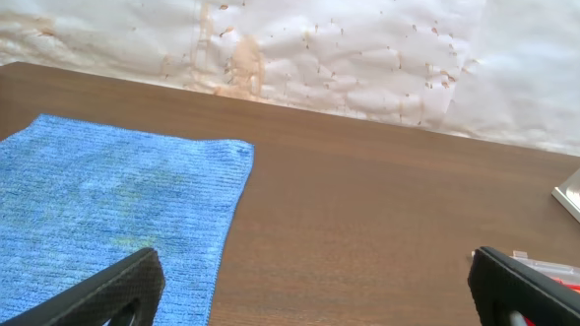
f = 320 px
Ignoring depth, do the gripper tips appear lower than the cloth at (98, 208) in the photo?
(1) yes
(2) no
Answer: (1) yes
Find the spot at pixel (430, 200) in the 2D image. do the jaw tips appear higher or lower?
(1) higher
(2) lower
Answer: (2) lower
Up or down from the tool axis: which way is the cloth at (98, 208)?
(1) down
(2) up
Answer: (1) down
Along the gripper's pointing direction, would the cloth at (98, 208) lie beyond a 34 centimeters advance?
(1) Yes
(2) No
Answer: (2) No
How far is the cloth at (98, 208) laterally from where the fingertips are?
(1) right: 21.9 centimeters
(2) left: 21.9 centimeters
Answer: (2) left: 21.9 centimeters
